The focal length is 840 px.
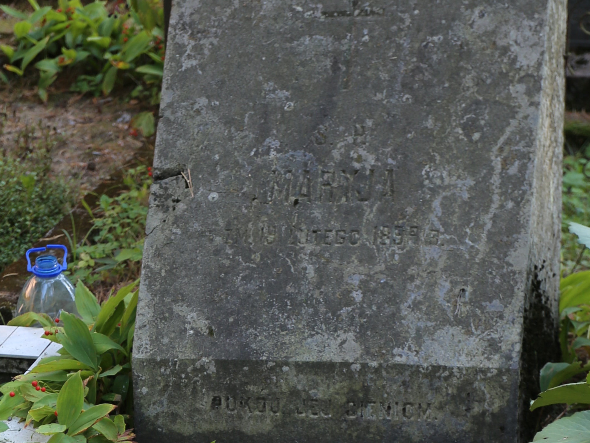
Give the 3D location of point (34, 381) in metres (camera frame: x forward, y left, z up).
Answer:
(2.27, 0.71, -0.44)

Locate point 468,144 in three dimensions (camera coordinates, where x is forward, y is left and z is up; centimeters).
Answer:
(226, -45, 20)

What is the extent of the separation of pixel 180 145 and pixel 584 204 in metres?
2.75

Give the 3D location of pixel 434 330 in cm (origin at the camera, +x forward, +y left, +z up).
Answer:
(219, -35, -28)

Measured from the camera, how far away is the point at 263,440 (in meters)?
2.28

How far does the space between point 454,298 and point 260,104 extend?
2.44ft

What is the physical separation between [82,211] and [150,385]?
69.0 inches

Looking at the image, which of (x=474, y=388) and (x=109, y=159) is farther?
(x=109, y=159)

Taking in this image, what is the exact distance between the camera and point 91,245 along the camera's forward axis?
359 cm

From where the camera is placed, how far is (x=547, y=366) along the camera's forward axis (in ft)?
8.02

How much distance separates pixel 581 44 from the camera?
226 inches

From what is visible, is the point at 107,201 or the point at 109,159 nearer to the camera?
the point at 107,201

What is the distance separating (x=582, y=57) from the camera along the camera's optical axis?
5.72 metres

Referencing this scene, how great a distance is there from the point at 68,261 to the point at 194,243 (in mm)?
1299

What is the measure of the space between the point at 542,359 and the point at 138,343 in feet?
3.79

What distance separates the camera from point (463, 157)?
7.41 feet

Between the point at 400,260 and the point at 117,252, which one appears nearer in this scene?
the point at 400,260

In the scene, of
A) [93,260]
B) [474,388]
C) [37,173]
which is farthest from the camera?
[37,173]

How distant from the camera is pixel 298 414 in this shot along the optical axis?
2.25 m

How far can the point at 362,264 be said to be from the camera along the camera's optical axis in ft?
7.39

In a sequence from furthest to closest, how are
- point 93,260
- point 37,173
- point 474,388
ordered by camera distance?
point 37,173 > point 93,260 > point 474,388

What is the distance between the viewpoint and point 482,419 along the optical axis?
2.21m

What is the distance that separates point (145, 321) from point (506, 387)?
37.3 inches
